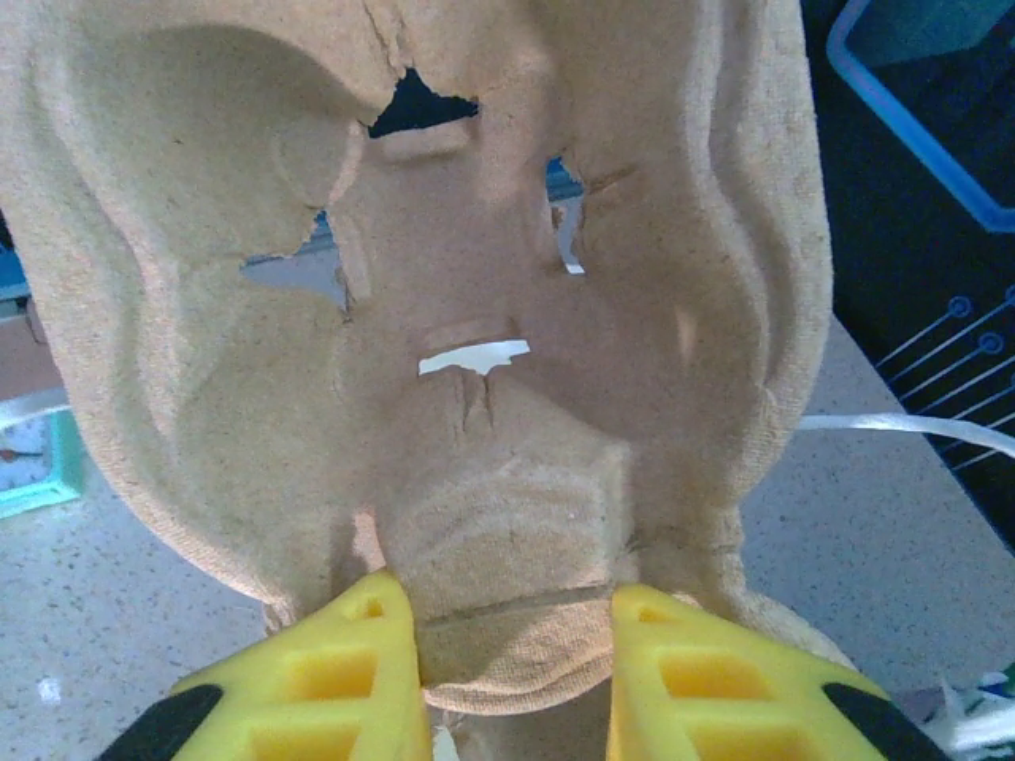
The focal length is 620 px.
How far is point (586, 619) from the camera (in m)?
0.088
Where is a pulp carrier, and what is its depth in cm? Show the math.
Position in the image: (666, 238)
Edge pixels: (64, 380), (814, 380)
Size in pixels = 814 - 64 = 750 px
True size ~ 10.1 cm
Distance = focal length * true size / size in pixels = 620 * 10.1 / 750 = 8.3 cm
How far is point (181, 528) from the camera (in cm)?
8.5
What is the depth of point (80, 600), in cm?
36.9
